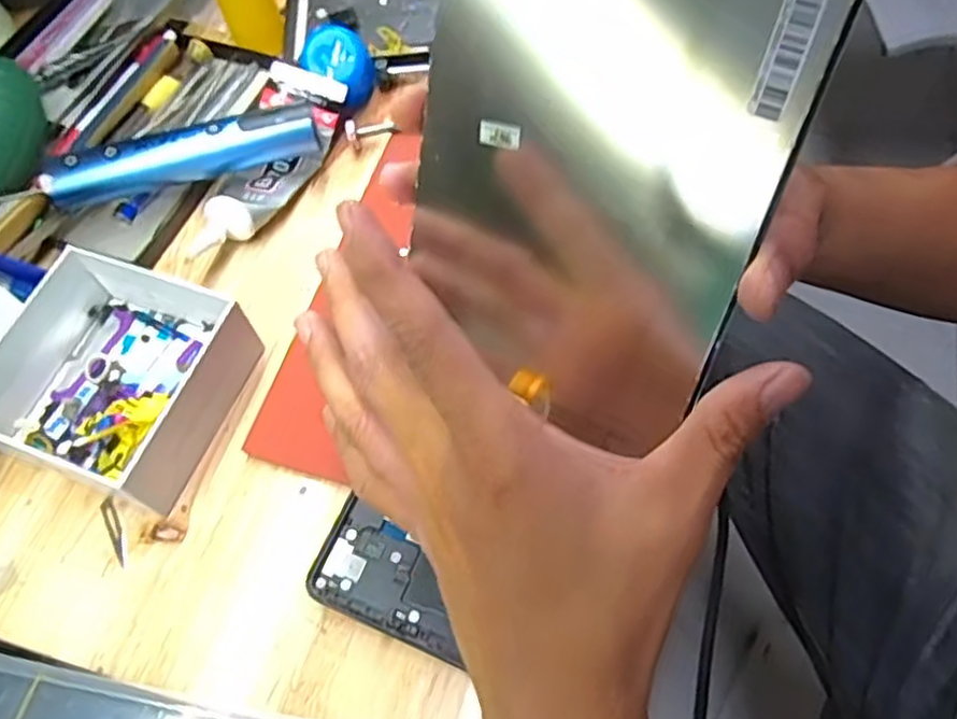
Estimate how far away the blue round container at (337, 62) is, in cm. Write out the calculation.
Opposite edges: (310, 33), (373, 93)
Actual size ≈ 5.4 cm
Size in the image = √((373 - 310)² + (93 - 33)²) = 87 px
Focal length ≈ 740 px
Distance from the camera = focal length · actual size / size in the image = 740 · 5.4 / 87 = 45.9 cm
